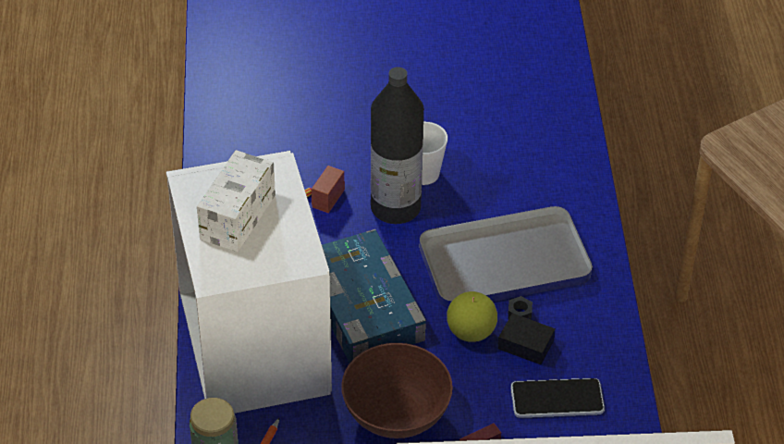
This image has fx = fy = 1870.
[INFO] depth of the phone at (557, 398): 2.95 m
[INFO] depth of the bottle at (397, 151): 3.09 m
[INFO] depth of the jar at (213, 423): 2.79 m
[INFO] depth of the nut at (520, 304): 3.08 m
[INFO] depth of the surface at (307, 376): 2.92 m
[INFO] depth of the surface at (208, 229): 2.77 m
[INFO] farther item, the surface at (120, 292) vs the surface at (483, 431): the surface at (120, 292)
[INFO] distance camera to the surface at (221, 399): 2.82 m
